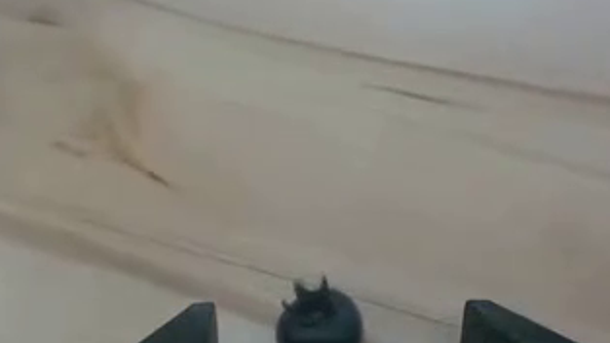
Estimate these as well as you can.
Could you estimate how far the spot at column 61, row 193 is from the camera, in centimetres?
14 centimetres
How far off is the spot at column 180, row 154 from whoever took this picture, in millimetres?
146 millimetres
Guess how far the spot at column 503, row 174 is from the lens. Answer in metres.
0.13 metres
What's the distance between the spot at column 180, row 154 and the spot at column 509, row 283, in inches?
3 inches
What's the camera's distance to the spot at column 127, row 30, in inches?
7 inches
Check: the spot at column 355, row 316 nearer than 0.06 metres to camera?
no
